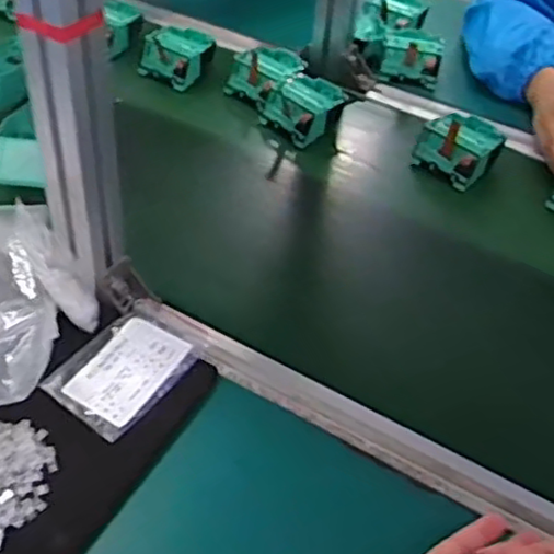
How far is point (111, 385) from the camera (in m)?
0.576
